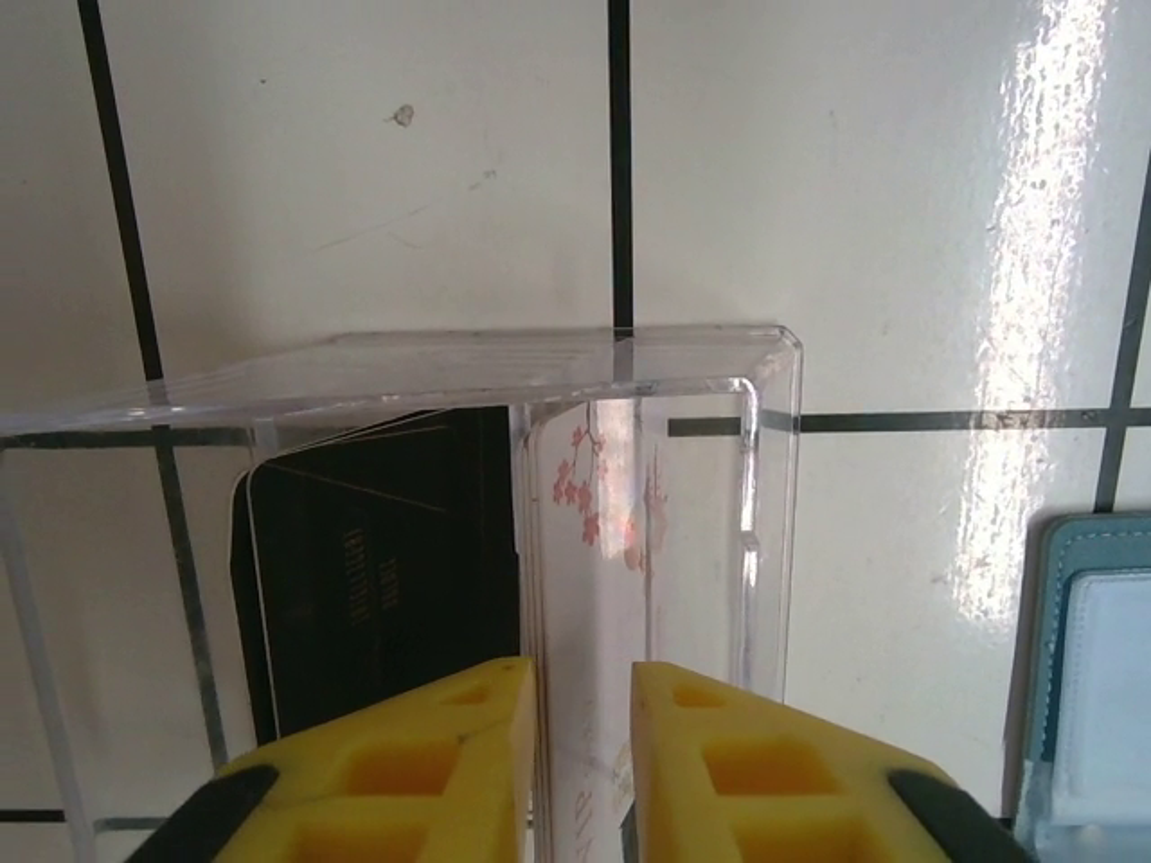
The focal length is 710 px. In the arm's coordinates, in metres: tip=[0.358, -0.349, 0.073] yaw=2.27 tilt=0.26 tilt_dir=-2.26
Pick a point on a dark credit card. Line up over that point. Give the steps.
Dark credit card: at (387, 576)
Spot straight below the gripper: (587, 634)
Gap right in the image: about -0.031 m
Gap up in the image: about 0.009 m
Image right, in the arm's axes = (cos(yaw), sin(yaw)) = (cos(2.27), sin(2.27)) = (-0.644, 0.765)
Image up, in the arm's axes = (-sin(yaw), cos(yaw)) = (-0.765, -0.644)
Move = gap right * image right + gap up * image up = -0.031 * (-0.644, 0.765) + 0.009 * (-0.765, -0.644) = (0.013, -0.030) m
Target = tip + move = (0.358, -0.349) + (0.013, -0.030) = (0.371, -0.379) m
Distance to move = sqrt(0.013^2 + (-0.030)^2) = 0.033 m
Lined up already (within 0.02 m)? 0.033 >= 0.02, so no
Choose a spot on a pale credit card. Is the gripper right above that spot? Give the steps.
Pale credit card: at (603, 540)
Spot straight below the gripper: (587, 634)
Gap right in the image: about 0.002 m
Gap up in the image: about 0.012 m
Image right, in the arm's axes = (cos(yaw), sin(yaw)) = (cos(2.27), sin(2.27)) = (-0.644, 0.765)
Image up, in the arm's axes = (-sin(yaw), cos(yaw)) = (-0.765, -0.644)
Move = gap right * image right + gap up * image up = 0.002 * (-0.644, 0.765) + 0.012 * (-0.765, -0.644) = (-0.010, -0.006) m
Target = tip + move = (0.358, -0.349) + (-0.010, -0.006) = (0.348, -0.355) m
Distance to move = sqrt((-0.010)^2 + (-0.006)^2) = 0.012 m
Lined up (within 0.02 m)? 0.012 < 0.02, so yes
